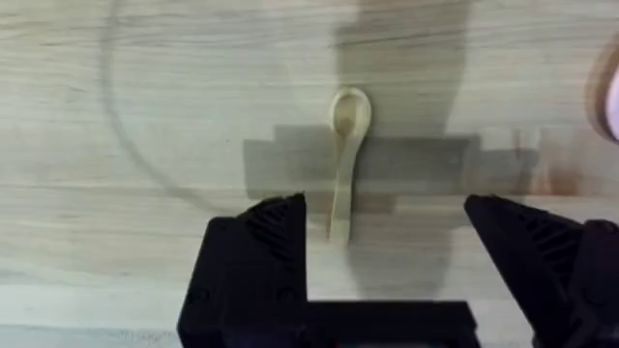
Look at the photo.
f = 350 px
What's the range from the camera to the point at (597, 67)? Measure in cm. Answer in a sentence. Looking through the camera, the point at (597, 67) is about 19.5cm away.
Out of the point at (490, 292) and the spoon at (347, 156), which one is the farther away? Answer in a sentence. Out of the point at (490, 292) and the spoon at (347, 156), the one further from the camera is the point at (490, 292).
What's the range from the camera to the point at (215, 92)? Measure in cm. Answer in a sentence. The point at (215, 92) sits 21.1cm from the camera.
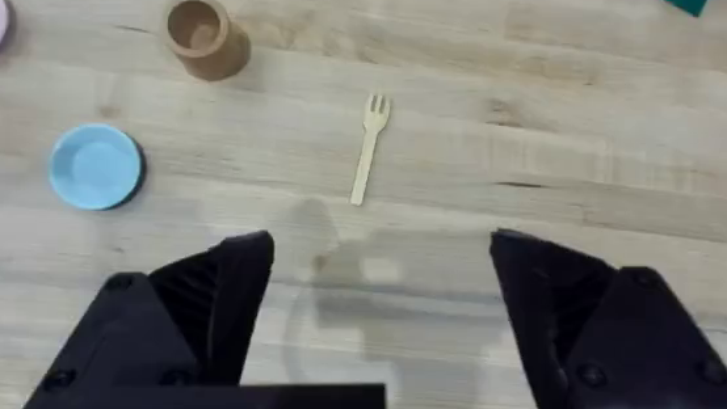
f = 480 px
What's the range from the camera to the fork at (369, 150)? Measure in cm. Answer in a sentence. Looking through the camera, the fork at (369, 150) is about 46.8cm away.
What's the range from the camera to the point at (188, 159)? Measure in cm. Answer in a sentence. The point at (188, 159) sits 46.1cm from the camera.
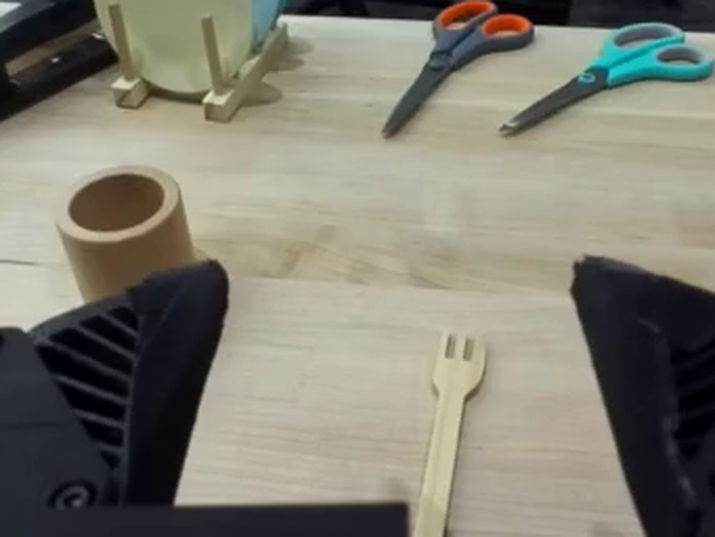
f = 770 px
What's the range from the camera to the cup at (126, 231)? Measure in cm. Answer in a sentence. Looking through the camera, the cup at (126, 231) is about 35.2cm away.
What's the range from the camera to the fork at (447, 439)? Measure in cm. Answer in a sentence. The fork at (447, 439) sits 33.1cm from the camera.
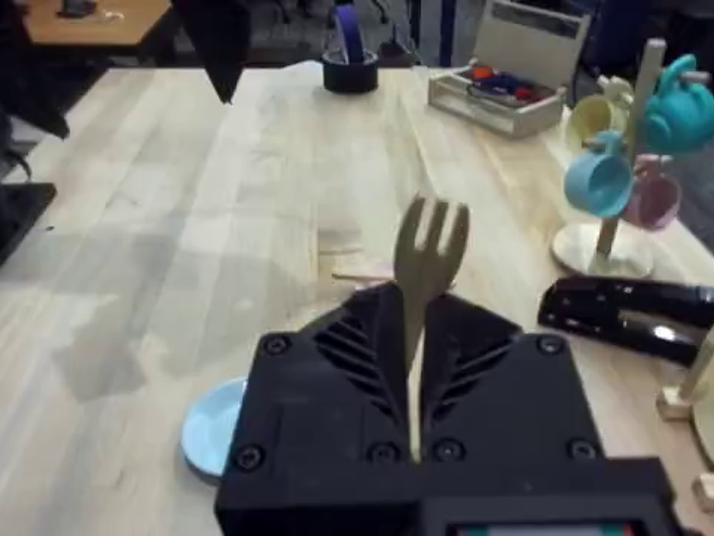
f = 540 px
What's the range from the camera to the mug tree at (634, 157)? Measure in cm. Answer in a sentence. Looking through the camera, the mug tree at (634, 157) is about 45.8cm away.
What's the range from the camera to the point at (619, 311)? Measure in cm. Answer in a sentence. The point at (619, 311) sits 42.1cm from the camera.
